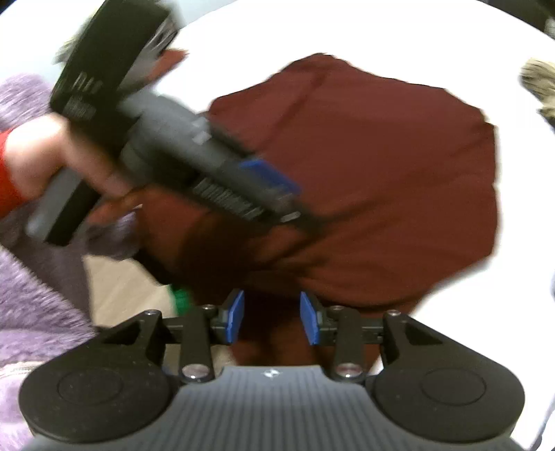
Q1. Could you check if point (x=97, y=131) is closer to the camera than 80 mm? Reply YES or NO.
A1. NO.

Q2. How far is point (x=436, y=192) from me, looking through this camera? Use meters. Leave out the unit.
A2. 0.216

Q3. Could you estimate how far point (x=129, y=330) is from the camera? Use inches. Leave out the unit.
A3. 2.9

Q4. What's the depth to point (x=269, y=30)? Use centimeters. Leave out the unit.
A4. 51.9

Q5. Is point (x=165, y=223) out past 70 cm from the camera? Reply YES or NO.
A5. NO.

